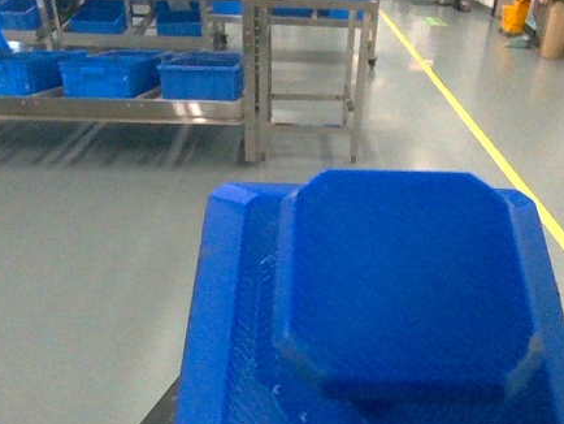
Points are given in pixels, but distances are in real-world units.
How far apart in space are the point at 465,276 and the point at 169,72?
2.420 m

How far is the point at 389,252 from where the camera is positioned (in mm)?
62

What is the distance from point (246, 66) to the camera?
241.3 cm

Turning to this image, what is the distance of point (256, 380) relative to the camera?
0.062 metres

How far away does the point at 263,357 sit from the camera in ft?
0.206

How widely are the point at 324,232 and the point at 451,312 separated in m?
0.017

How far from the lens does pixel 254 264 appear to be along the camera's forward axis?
6.8cm

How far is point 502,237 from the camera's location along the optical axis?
0.208ft

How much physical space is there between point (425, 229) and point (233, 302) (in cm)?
2.5

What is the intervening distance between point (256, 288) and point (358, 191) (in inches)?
0.69

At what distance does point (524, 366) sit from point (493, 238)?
0.052 ft

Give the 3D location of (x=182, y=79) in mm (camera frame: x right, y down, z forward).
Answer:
(-432, -577, 2357)

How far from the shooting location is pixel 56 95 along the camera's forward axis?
2.436 m

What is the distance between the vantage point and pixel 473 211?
6.6 cm

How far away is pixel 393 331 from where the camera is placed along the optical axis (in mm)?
57

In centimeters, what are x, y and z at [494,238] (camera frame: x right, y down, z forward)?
(2.6, 0.3, 6.3)

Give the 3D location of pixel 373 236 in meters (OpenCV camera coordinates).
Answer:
(0.011, 0.003, 0.063)
